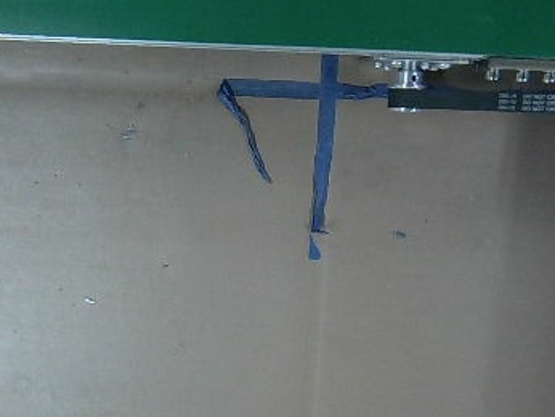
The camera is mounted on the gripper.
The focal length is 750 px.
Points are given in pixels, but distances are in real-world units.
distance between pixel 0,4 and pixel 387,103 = 22.1 cm.
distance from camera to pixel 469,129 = 45.7 cm.
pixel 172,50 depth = 44.7 cm.
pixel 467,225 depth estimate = 46.4 cm.
